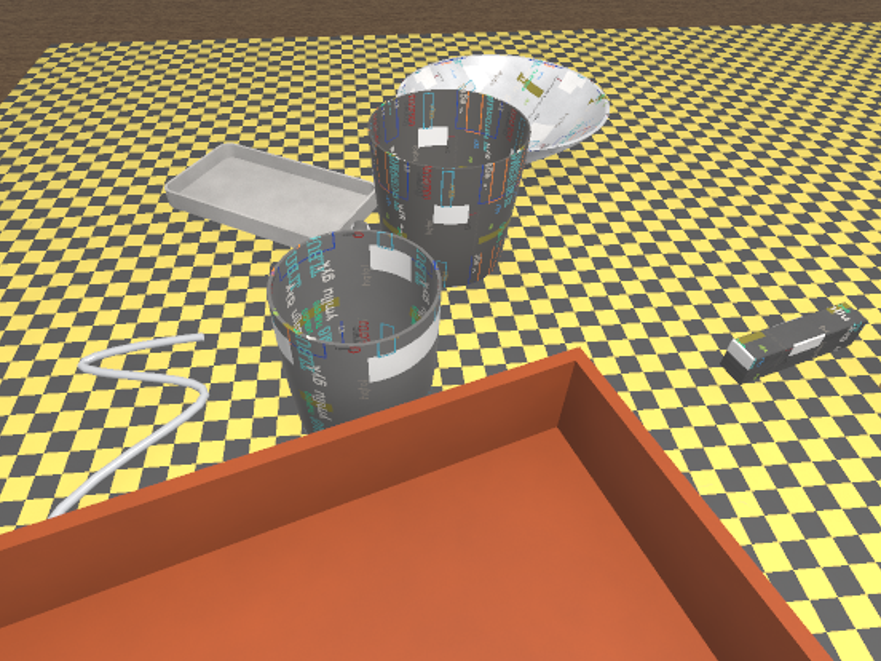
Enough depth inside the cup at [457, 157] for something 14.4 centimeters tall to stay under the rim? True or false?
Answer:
False
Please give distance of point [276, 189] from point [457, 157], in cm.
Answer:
14.2 centimeters
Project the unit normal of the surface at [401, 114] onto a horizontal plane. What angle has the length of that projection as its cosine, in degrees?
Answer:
3 deg
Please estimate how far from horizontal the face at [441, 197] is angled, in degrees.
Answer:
86 deg
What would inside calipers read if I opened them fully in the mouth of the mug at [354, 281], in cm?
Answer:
7.0 centimeters
